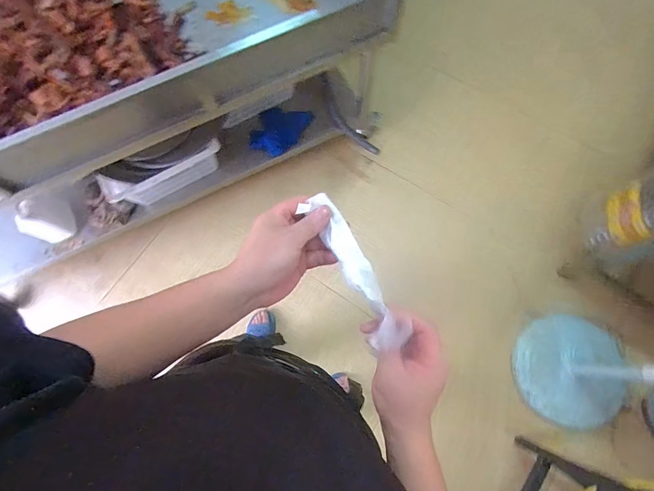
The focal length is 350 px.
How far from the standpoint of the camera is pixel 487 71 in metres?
1.64

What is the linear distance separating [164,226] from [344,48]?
87.6 cm

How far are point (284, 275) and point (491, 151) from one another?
1.60 metres

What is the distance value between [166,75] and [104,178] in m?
0.41

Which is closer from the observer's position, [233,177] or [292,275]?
[292,275]

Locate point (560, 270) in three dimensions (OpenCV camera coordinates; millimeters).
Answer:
(906, 99, 1372)

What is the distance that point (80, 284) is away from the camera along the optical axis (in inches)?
52.54

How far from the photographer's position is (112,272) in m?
1.36

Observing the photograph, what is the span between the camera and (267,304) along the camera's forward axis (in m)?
0.36

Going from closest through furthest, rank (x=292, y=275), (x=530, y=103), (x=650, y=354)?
(x=292, y=275) < (x=650, y=354) < (x=530, y=103)

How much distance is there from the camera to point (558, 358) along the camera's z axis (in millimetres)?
1216

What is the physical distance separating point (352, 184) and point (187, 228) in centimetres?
67.6

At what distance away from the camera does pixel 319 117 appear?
1298 mm

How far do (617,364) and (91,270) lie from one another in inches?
74.34

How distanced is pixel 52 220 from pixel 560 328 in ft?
5.45

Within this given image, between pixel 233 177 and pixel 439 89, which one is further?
pixel 439 89

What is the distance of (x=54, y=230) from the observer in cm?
107.0

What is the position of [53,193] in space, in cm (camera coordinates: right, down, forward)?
(-73.3, -14.0, 94.8)

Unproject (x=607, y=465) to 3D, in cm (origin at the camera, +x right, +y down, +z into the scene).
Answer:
(92.4, 72.5, 116.7)

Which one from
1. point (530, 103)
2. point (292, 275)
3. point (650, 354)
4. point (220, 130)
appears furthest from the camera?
point (530, 103)

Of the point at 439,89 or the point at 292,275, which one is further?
the point at 439,89

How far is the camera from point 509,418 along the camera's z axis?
47.59 inches

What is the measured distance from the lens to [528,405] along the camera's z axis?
3.951 ft
